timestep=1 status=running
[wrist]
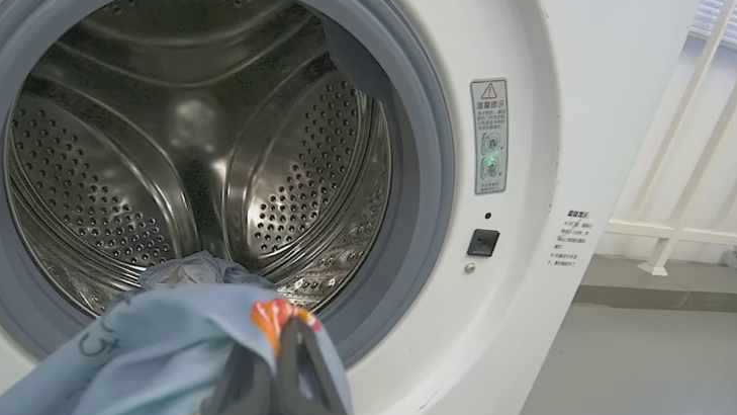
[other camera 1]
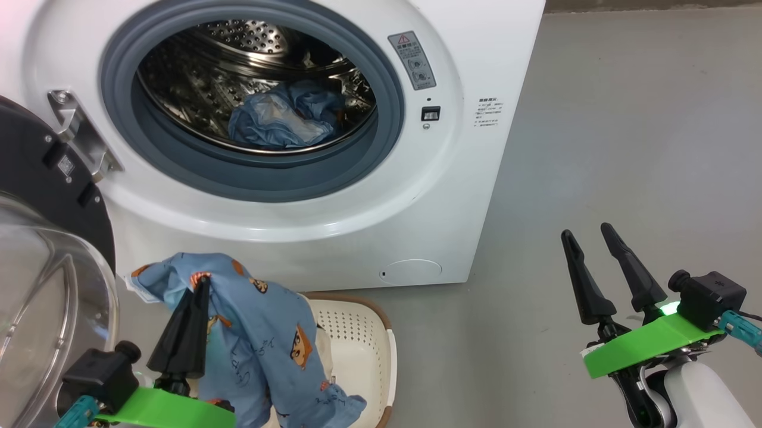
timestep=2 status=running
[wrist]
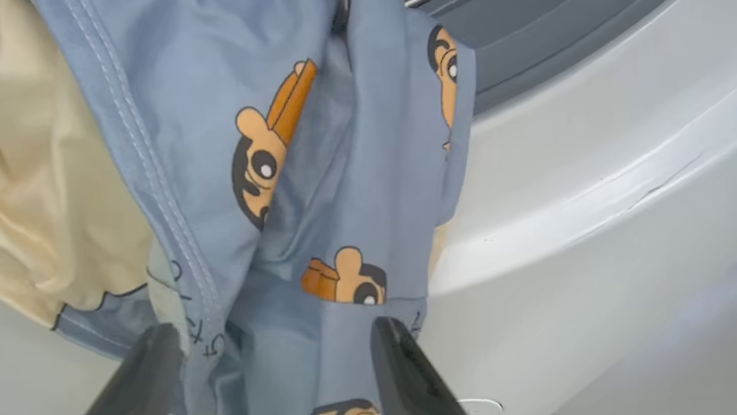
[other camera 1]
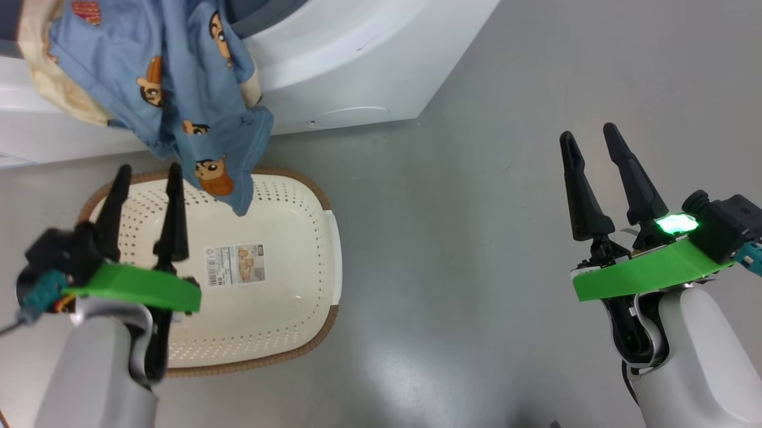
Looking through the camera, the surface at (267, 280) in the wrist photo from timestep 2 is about 128 mm away.
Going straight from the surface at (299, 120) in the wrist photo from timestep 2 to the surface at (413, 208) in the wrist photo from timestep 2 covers 44 mm.
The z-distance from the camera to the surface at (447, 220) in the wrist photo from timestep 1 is 360 mm.
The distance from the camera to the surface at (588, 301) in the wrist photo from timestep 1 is 1364 mm.
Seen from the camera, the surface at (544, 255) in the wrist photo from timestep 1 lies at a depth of 384 mm.
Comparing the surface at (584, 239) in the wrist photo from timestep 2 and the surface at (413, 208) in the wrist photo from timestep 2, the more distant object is the surface at (584, 239) in the wrist photo from timestep 2.
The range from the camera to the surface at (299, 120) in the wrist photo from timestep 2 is 128 mm.
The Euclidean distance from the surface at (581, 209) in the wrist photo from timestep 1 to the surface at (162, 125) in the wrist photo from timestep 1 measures 439 mm.
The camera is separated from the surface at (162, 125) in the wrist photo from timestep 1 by 555 mm.
